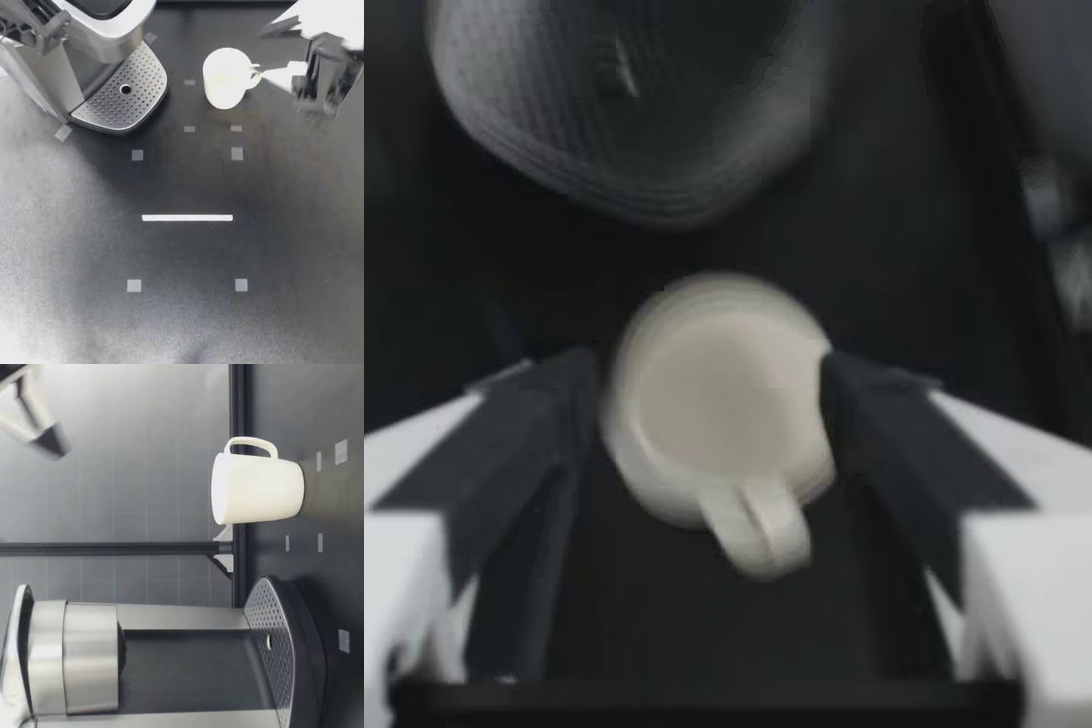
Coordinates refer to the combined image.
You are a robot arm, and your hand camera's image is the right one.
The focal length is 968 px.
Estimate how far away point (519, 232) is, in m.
0.420
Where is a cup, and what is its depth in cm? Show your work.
Position in the image: (713, 400)
Edge pixels: (692, 526), (765, 284)
Size in the image = sqrt((765 - 692)**2 + (526 - 284)**2) = 253 px
True size ~ 11.7 cm
Depth = focal length * true size / size in the image = 968 * 11.7 / 253 = 44.8 cm
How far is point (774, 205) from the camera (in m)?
0.458
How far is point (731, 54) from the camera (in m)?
0.442
